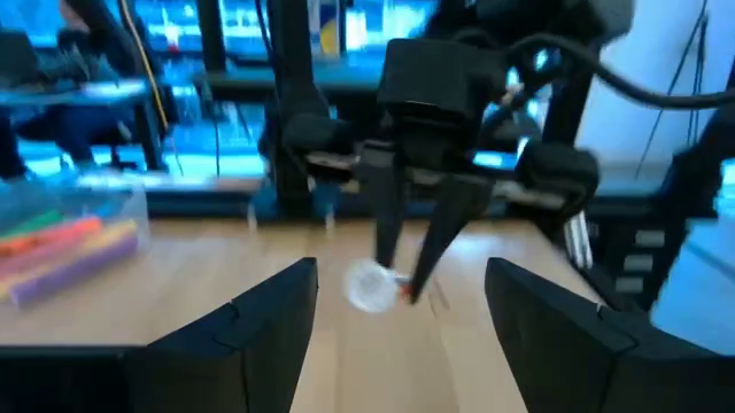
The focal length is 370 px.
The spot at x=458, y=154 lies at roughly 22.7 cm from the camera.
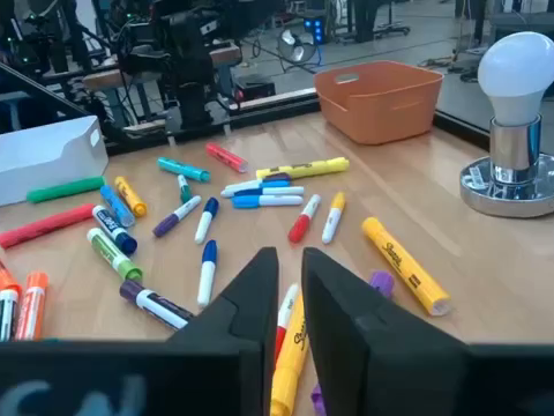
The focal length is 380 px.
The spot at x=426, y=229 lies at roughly 36.7 cm from the camera.
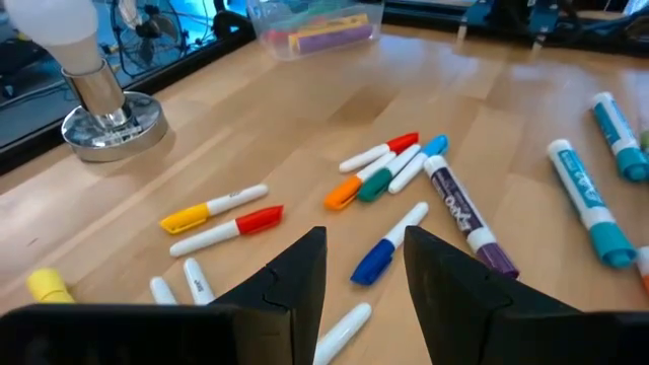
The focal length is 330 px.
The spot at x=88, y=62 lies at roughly 29.4 cm from the camera.
